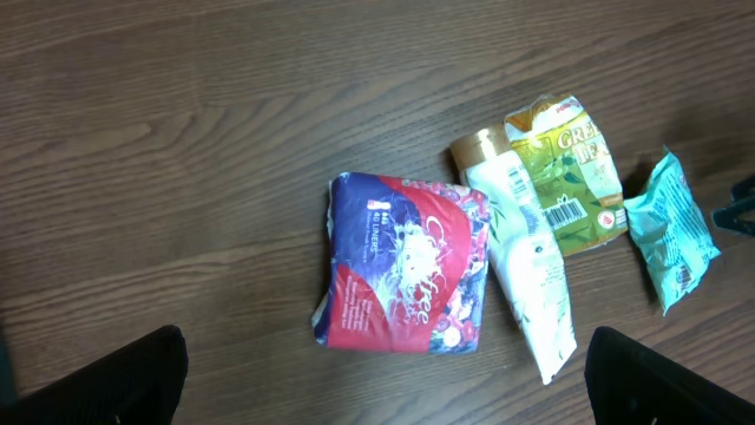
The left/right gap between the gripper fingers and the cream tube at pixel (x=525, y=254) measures 12 centimeters right.
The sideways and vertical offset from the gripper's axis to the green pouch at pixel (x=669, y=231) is 25 centimeters right and 9 centimeters down.
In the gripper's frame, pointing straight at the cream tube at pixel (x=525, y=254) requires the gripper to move down.
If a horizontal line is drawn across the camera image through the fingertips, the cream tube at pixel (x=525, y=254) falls above it.
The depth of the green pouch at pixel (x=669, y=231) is 33 centimeters.
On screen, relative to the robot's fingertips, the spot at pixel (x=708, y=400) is lower.
